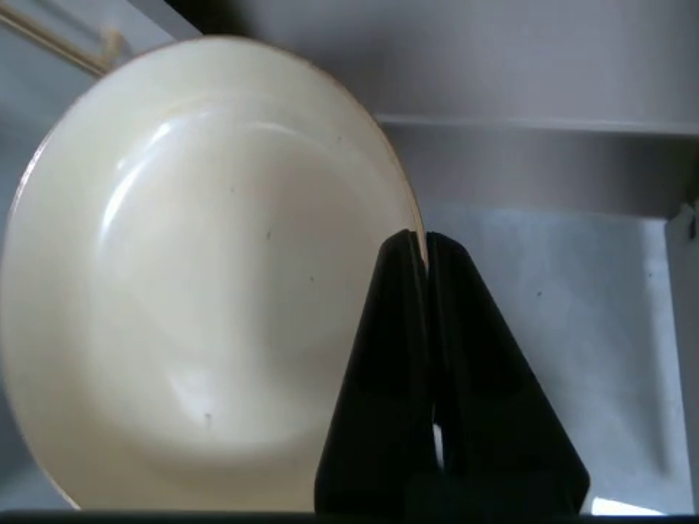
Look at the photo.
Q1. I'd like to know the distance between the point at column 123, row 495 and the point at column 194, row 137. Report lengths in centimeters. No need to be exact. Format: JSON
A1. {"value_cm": 12}

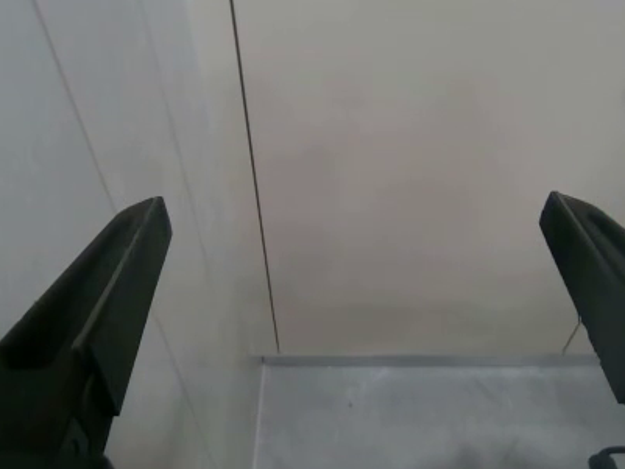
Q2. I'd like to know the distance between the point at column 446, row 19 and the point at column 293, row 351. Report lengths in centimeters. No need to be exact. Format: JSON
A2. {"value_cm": 48}

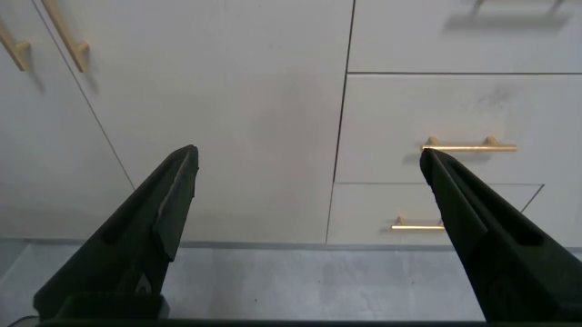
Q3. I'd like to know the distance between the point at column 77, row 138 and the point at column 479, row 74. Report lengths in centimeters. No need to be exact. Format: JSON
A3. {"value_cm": 60}

